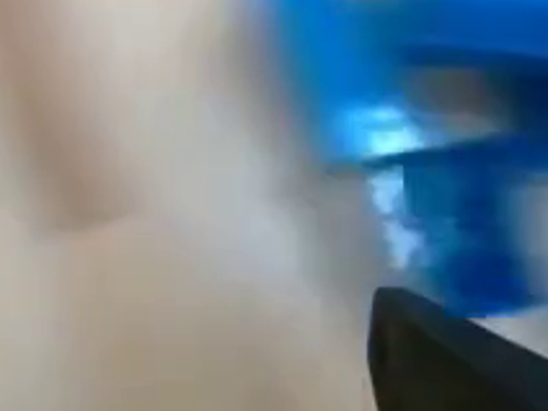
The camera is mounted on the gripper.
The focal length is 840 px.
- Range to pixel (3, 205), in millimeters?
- Pixel (3, 205) sits about 264 millimeters away.
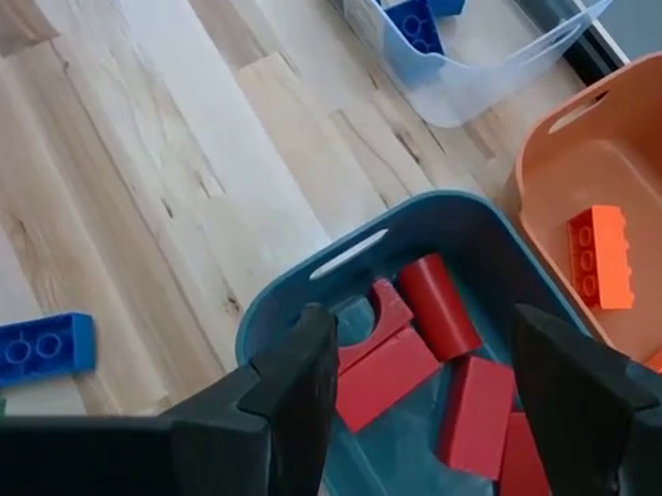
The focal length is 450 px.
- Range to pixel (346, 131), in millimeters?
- Pixel (346, 131) sits about 316 millimeters away.
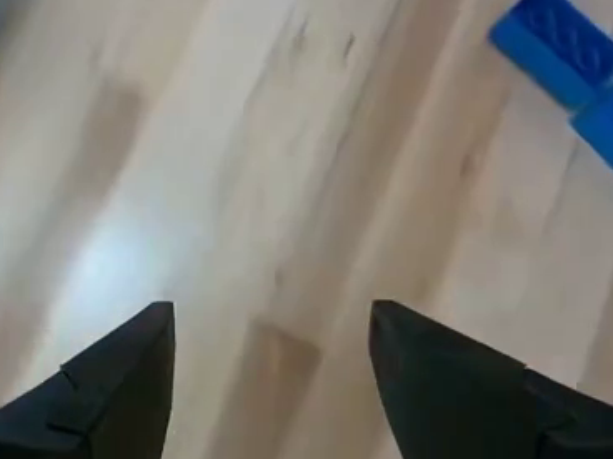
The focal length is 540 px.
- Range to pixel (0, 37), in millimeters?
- Pixel (0, 37) sits about 260 millimeters away.
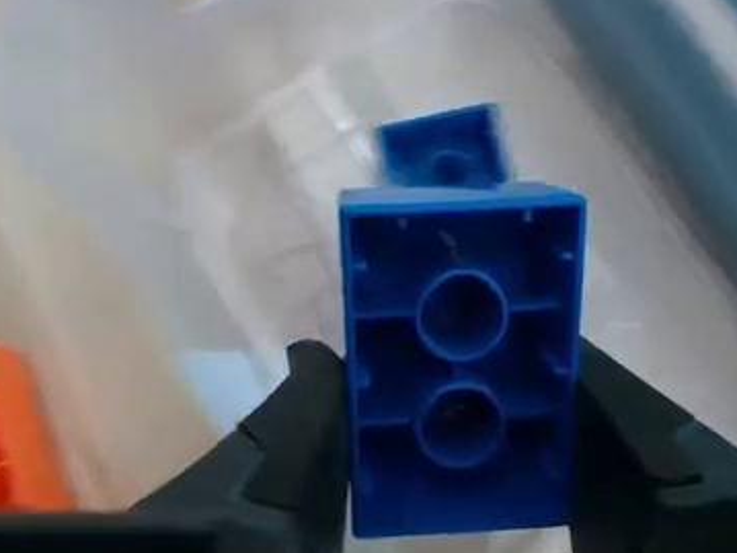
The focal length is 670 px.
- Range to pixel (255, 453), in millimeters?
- Pixel (255, 453) sits about 70 millimeters away.
